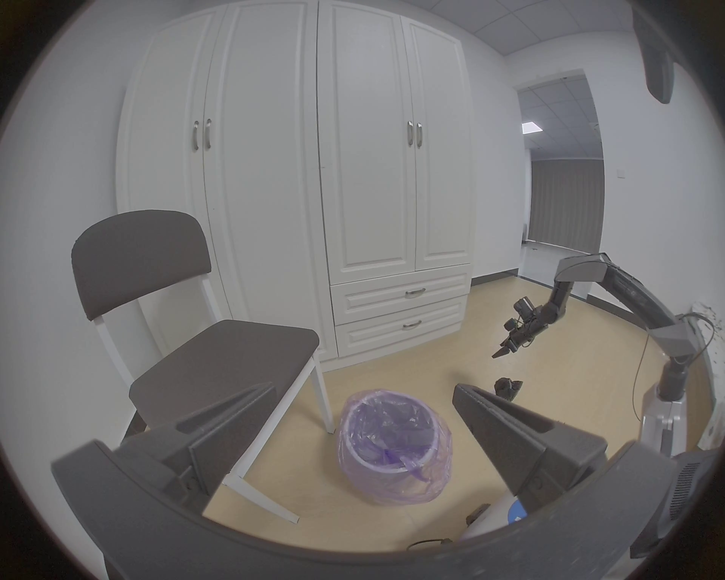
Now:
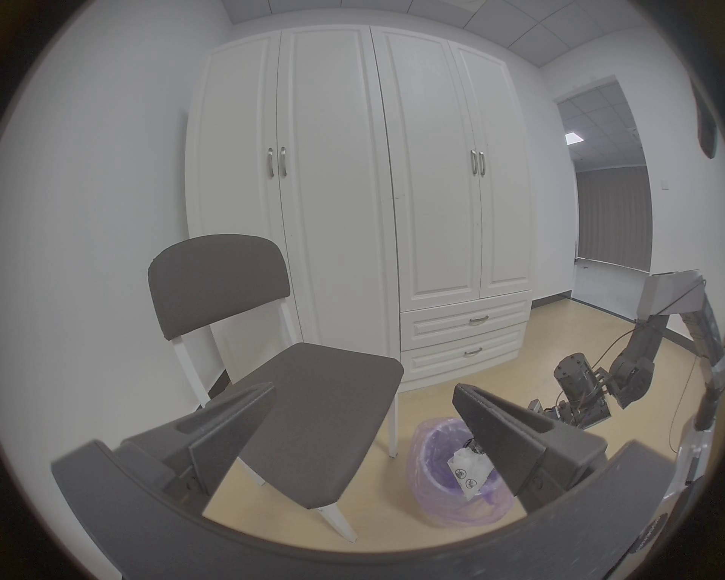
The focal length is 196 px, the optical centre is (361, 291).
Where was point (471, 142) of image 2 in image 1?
[408, 113]
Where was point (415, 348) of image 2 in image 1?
[349, 322]
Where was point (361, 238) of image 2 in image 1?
[285, 209]
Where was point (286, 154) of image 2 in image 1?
[211, 126]
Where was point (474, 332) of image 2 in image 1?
[410, 305]
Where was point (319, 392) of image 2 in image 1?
[230, 365]
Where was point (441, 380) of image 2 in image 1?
[380, 354]
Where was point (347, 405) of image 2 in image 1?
[253, 376]
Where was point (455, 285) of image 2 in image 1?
[388, 257]
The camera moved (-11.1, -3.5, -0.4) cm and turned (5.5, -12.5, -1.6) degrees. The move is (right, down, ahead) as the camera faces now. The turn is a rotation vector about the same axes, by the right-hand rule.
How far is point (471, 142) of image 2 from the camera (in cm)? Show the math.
In image 1: (408, 113)
Lens distortion: too large to triangulate
Depth by eye ≈ 63.4 cm
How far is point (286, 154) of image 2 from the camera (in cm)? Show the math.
In image 1: (211, 126)
Lens distortion: too large to triangulate
Depth by eye ≈ 56.8 cm
